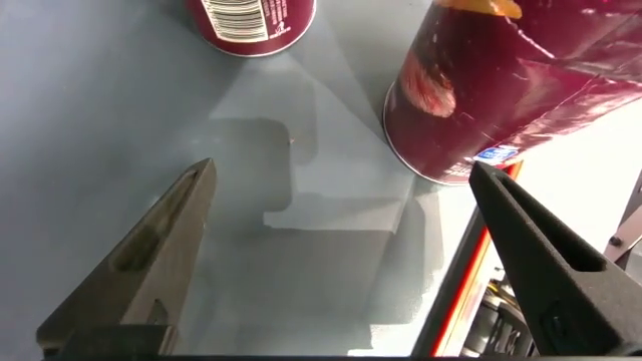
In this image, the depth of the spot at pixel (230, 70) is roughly 17.1 cm.
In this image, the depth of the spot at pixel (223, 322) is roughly 14.4 cm.
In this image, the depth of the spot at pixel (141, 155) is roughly 16.2 cm.
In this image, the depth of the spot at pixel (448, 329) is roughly 14.6 cm.
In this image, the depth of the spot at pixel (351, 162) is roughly 15.9 cm.
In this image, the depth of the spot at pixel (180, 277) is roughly 9.3 cm.
